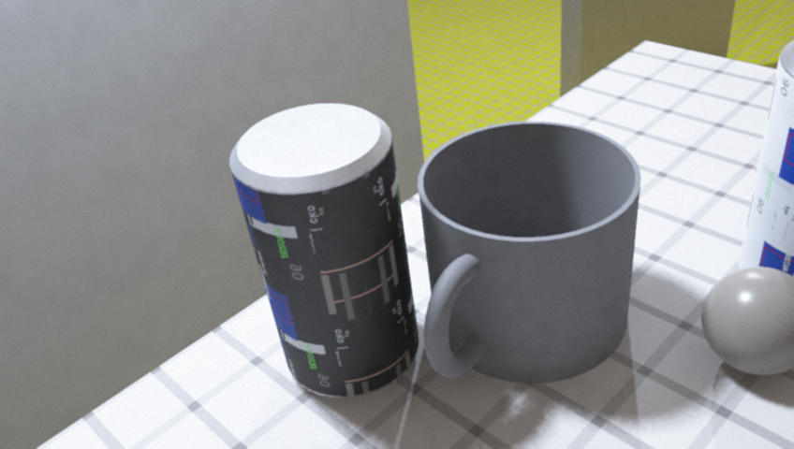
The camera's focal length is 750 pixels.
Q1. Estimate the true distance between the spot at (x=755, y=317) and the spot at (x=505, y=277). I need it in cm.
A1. 10

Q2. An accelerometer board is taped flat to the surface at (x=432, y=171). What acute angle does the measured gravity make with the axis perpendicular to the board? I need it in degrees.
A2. 90

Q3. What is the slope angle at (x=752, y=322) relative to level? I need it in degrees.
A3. 51

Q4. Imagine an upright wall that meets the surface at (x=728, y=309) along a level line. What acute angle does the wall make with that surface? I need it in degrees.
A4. 39

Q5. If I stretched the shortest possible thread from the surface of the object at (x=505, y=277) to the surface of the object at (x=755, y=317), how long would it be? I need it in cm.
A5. 3

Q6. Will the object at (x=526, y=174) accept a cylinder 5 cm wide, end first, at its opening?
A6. Yes

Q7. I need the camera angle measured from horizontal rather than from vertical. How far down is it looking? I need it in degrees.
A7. 36

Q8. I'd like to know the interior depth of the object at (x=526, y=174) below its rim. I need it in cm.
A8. 8

